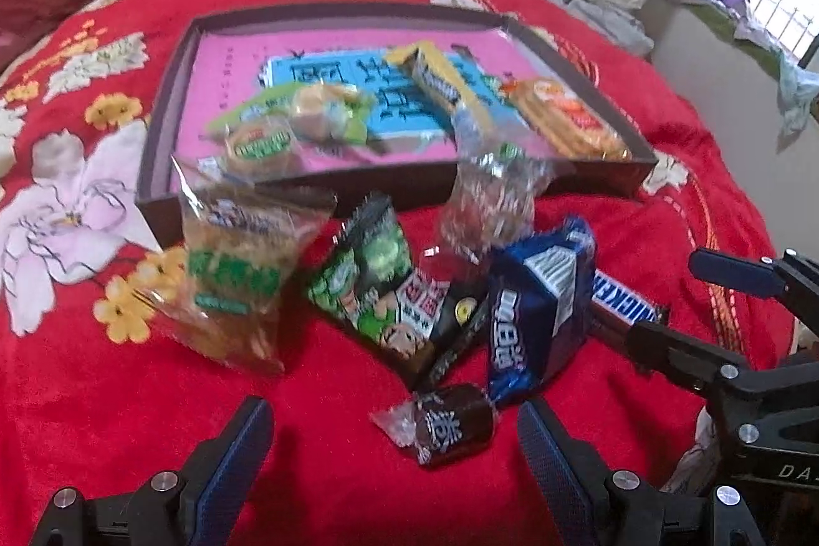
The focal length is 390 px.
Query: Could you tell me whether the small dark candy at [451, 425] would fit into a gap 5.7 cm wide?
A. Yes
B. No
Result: A. Yes
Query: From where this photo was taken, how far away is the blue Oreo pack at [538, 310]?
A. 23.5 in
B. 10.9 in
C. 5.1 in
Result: C. 5.1 in
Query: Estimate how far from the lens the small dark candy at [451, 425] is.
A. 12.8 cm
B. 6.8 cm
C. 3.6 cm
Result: A. 12.8 cm
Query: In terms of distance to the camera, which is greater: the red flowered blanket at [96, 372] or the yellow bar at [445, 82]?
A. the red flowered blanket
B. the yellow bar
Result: B. the yellow bar
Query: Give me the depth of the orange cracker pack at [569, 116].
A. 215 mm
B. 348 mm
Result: A. 215 mm
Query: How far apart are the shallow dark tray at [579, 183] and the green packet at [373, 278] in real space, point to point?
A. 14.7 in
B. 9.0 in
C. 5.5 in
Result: C. 5.5 in
